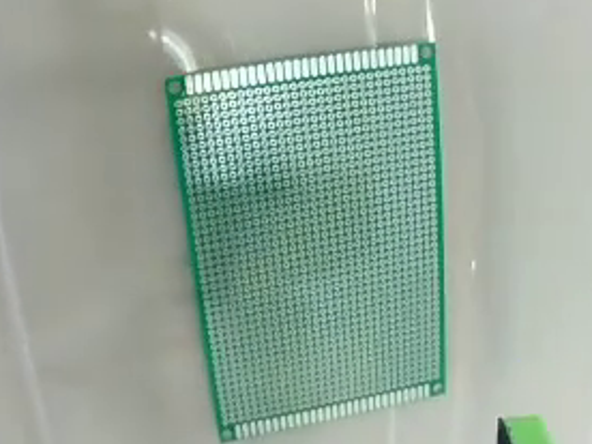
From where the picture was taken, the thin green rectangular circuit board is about 22.9 cm away.
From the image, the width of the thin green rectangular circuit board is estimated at 8.1 cm.
